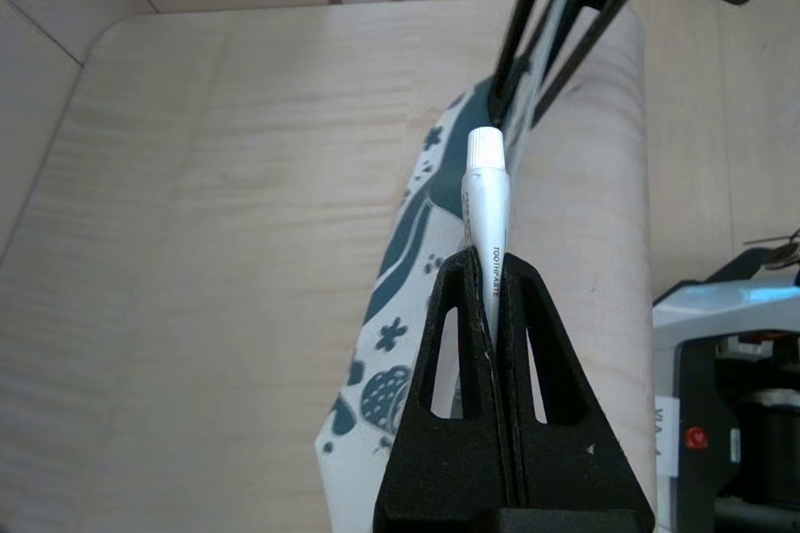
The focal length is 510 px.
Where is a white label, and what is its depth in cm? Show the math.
Location: (667, 403)
Endpoints: (667, 397), (667, 476)
Span in pixels = 476 - 397 = 79 px
Actual span: about 10.6 cm
Distance from the camera = focal length * actual span / span in pixels = 510 * 10.6 / 79 = 68.4 cm
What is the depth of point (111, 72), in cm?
32.4
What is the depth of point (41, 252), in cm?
28.5
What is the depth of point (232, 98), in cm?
30.3
